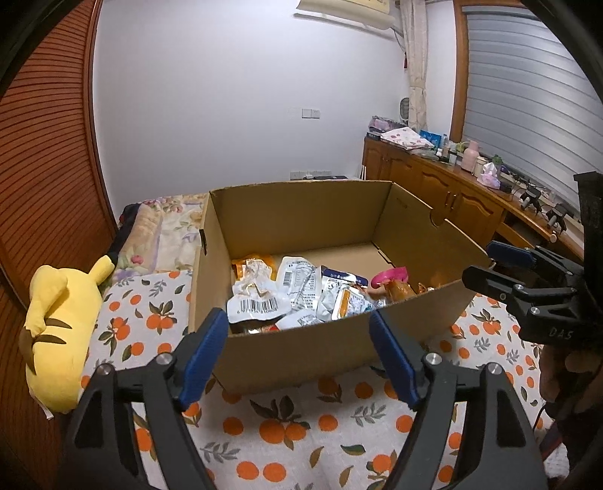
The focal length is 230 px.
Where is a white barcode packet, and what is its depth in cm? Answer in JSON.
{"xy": [298, 276], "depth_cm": 32.1}
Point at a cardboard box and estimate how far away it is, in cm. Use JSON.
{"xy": [365, 228], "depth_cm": 41.3}
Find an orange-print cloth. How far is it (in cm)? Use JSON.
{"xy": [340, 431], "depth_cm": 17.1}
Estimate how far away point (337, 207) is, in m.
0.373
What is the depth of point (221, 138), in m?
1.715
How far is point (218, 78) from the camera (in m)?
1.395
